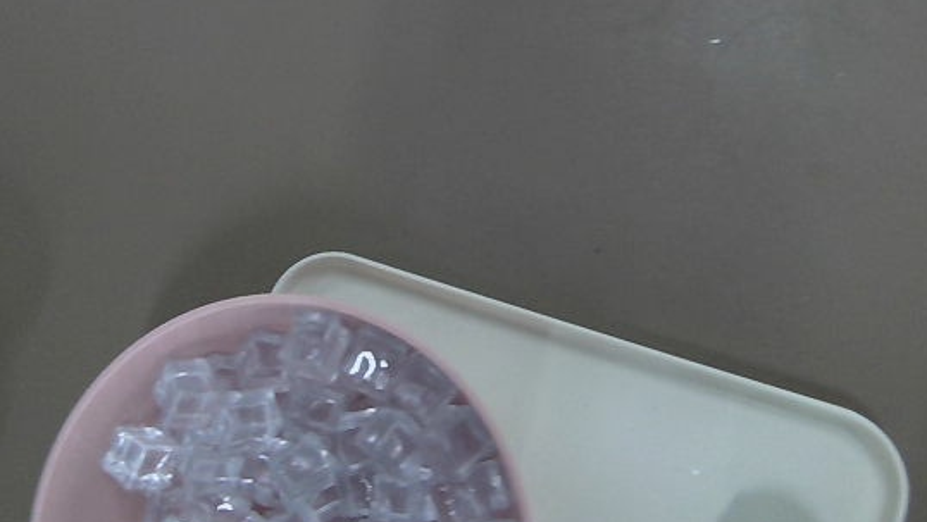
Rotating the image by a half turn, which half holds the ice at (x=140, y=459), left or right?
Right.

If the camera turned toward the ice and badly overshot, from which edge of the view would the ice leave, left or right?
Right.

